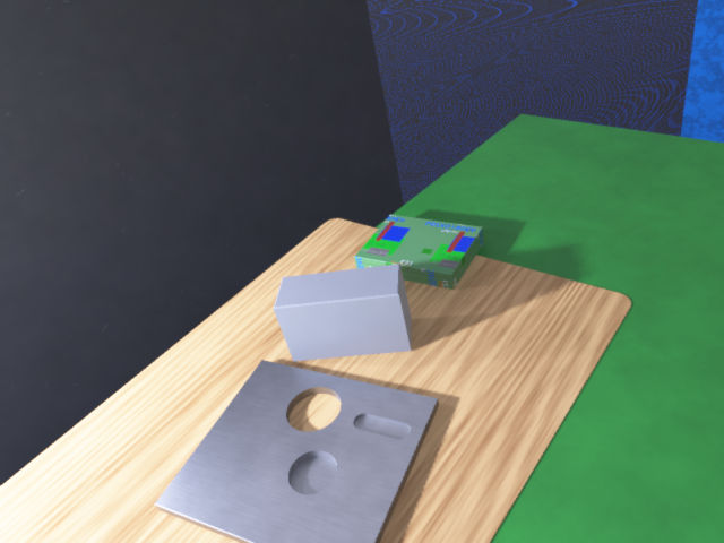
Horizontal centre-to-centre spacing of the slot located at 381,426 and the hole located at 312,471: 71 mm
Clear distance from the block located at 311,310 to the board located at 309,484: 13 mm
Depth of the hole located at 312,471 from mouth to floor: 8 mm
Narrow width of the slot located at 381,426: 18 mm
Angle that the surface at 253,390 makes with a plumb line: 90 degrees
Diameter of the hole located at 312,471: 43 mm
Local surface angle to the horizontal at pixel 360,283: 0 degrees
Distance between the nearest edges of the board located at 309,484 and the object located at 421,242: 158 mm
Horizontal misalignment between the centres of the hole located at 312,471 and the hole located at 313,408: 69 mm
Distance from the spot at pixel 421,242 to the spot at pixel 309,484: 322 mm
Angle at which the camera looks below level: 36 degrees
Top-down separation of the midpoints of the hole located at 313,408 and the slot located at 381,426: 71 mm
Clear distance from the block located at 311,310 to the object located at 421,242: 57 mm
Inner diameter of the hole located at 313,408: 53 mm
